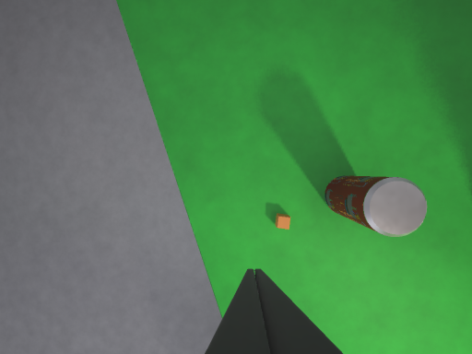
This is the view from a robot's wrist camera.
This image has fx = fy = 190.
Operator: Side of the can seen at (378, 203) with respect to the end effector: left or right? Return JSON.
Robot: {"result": "right"}
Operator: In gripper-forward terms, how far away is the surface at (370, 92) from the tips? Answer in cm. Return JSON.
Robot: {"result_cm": 21.0}
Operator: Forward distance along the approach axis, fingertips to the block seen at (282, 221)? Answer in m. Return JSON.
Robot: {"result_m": 0.201}
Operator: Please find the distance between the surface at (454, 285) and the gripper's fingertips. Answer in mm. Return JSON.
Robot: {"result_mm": 421}
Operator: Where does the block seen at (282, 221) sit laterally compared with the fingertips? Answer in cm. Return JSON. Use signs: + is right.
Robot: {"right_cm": 6.5}
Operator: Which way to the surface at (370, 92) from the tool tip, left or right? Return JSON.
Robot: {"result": "right"}
